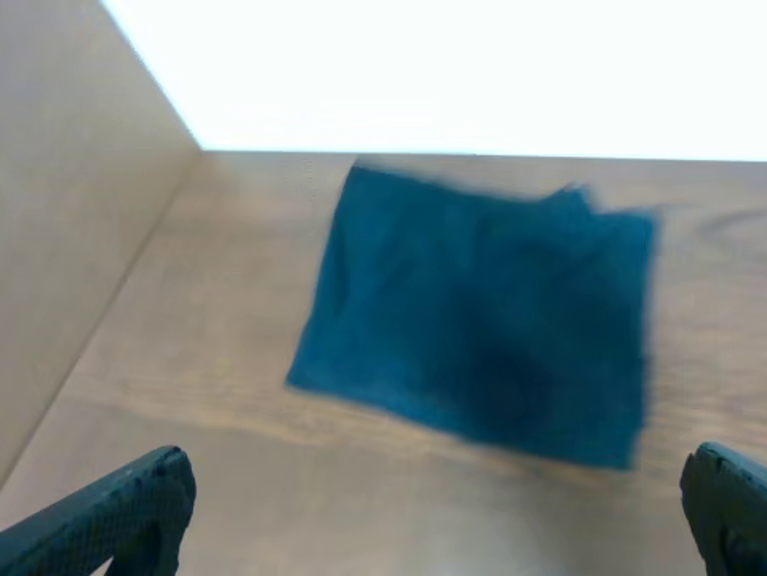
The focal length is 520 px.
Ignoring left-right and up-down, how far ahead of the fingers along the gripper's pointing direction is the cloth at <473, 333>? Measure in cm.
30.5

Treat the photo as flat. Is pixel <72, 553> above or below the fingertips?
below

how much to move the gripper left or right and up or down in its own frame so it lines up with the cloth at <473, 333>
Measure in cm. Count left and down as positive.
-2.8, 15.4

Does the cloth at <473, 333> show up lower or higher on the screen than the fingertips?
higher

